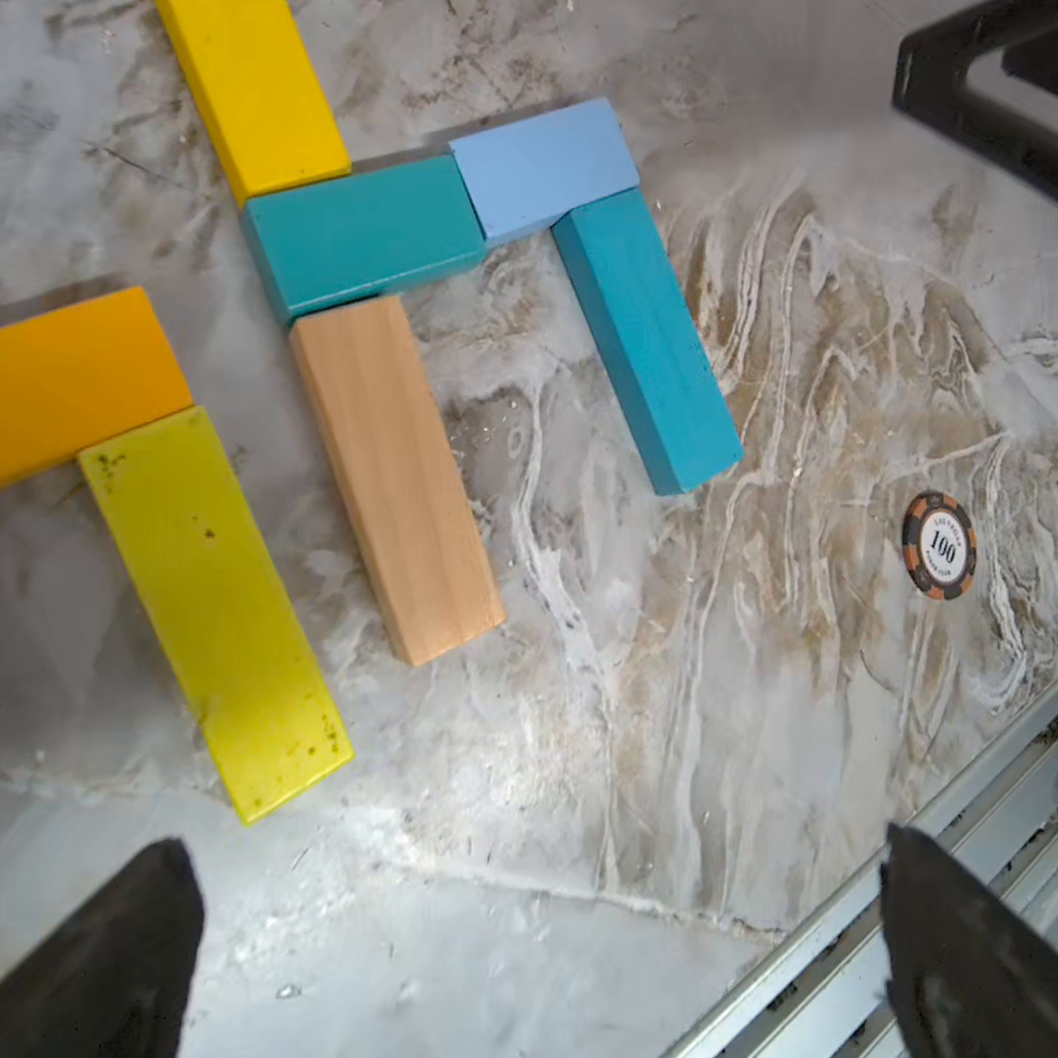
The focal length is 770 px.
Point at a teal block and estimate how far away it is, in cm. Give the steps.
Location: (607, 239)
Endpoints: (593, 202), (704, 481)
Span in pixels = √((704 − 593)² + (481 − 202)²) = 300 px
Physical span ≈ 8.9 cm
Distance = focal length × physical span / span in pixels = 770 × 8.9 / 300 = 22.8 cm
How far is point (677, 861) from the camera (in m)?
0.239
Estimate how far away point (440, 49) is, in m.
0.238
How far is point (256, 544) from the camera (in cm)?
18.4
